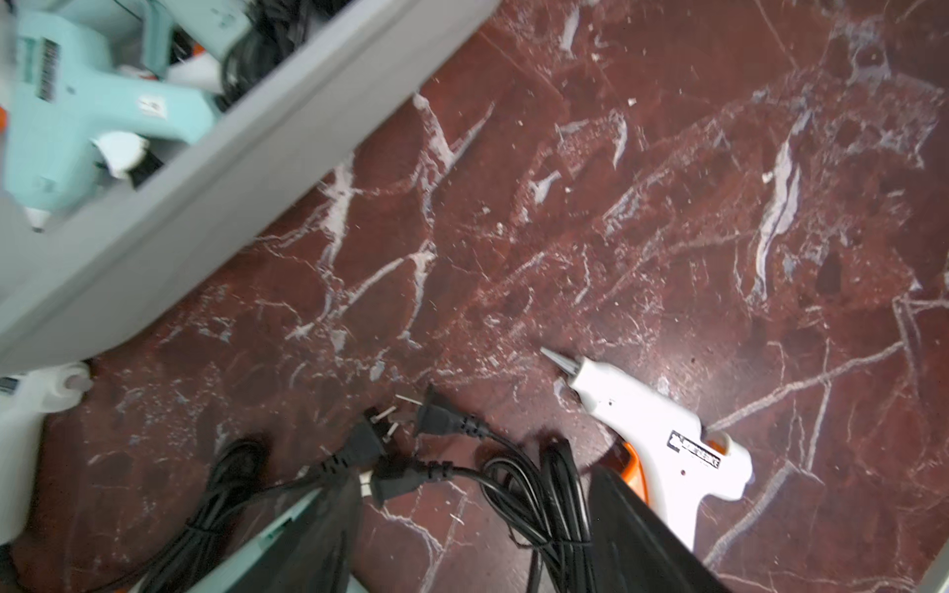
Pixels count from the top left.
The glue gun at (x=687, y=464) closer than 6.2cm to the fingertips? Return a boolean.
=> False
